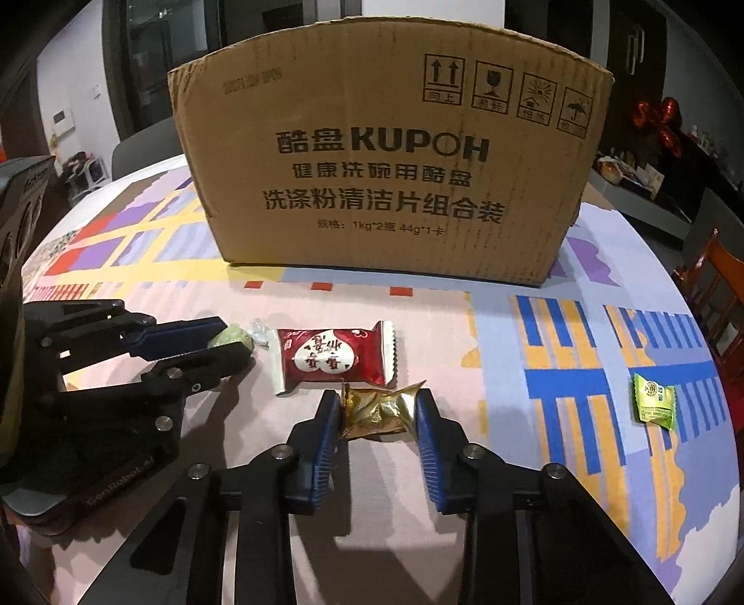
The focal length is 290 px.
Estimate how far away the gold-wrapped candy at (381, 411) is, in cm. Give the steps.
True size ≈ 1.9 cm
Opposite edges: (381, 388), (382, 433)
Size in the image = √((382 − 381)² + (433 − 388)²) = 45 px
Depth = focal length × true size / size in the image = 290 × 1.9 / 45 = 12.2 cm
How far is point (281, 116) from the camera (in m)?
0.106
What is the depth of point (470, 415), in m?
0.126
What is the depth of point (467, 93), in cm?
8.9
